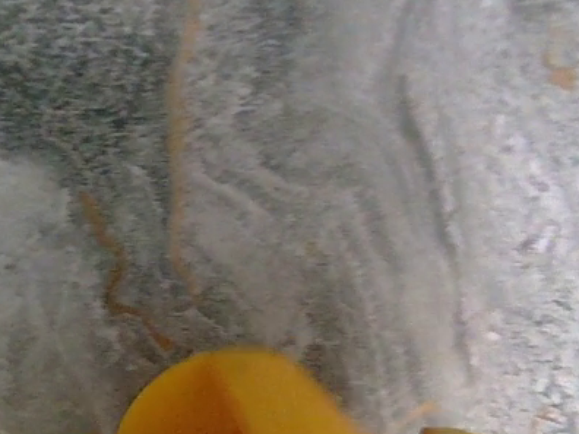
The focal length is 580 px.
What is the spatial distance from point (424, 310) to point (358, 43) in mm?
48

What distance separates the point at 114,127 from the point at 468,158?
6.1 centimetres

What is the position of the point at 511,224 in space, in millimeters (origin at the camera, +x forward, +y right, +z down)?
(109, 41, 1)

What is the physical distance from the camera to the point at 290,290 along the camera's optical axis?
0.315 ft

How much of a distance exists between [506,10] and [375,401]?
7.2cm

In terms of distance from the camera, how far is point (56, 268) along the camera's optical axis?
8.3 centimetres

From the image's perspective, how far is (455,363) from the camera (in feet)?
0.36

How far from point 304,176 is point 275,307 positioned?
0.073 ft

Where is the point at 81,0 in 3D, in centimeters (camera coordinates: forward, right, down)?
(7.9, -2.9, -3.0)

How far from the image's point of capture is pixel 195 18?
0.08 m

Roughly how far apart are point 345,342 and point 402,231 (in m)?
0.02

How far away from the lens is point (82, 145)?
0.08 meters

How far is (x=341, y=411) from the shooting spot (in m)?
0.10

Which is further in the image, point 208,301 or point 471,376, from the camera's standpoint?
point 471,376

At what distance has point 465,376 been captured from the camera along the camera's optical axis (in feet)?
0.37

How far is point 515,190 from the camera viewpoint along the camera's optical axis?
0.11 m

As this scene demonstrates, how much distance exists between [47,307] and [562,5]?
0.10 metres

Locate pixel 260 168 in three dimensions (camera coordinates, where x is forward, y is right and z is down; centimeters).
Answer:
(9.1, -0.5, -0.8)

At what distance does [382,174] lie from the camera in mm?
99

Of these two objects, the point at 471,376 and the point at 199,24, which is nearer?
the point at 199,24

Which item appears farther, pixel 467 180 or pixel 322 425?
pixel 467 180
